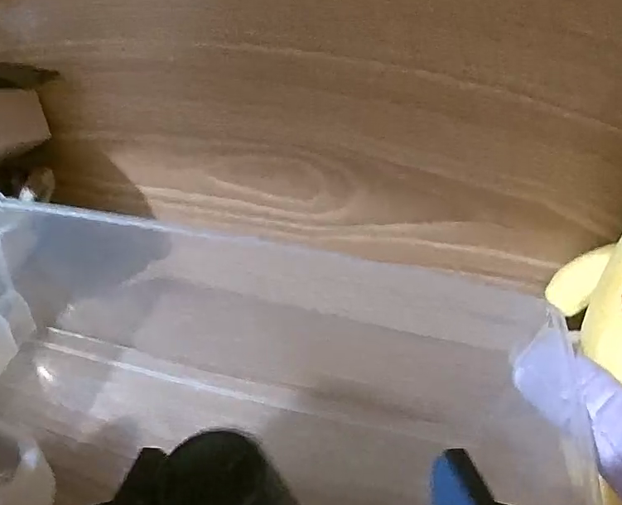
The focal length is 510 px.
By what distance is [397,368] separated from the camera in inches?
8.40

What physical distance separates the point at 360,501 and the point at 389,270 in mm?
91

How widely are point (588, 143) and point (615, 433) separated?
0.152m

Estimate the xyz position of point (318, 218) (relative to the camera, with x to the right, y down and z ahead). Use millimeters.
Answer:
(4, -19, 279)

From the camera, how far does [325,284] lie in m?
0.194

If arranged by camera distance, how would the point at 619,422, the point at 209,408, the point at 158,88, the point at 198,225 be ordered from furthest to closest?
the point at 198,225
the point at 158,88
the point at 209,408
the point at 619,422

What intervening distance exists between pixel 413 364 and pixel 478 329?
1.32 inches

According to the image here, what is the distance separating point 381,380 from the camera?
0.218 meters

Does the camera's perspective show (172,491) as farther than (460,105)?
No

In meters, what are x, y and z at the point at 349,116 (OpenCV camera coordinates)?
(0.019, -0.068, 0.247)

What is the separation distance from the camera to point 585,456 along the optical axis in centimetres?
12.6

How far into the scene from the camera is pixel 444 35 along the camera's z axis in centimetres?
21.6

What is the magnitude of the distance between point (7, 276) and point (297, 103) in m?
0.169

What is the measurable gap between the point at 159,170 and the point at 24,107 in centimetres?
9.1

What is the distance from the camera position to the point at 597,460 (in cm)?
13.0

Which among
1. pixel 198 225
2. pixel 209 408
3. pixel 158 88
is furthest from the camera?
pixel 198 225

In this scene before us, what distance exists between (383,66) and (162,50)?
0.365 ft

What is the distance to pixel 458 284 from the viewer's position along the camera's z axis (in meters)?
0.183

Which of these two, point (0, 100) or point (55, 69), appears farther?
point (55, 69)

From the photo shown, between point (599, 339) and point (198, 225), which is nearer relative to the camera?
point (599, 339)

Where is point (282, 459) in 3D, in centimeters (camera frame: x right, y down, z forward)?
(-1.2, 8.4, 19.6)

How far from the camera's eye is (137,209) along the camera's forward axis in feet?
0.970

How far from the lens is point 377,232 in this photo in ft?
0.907
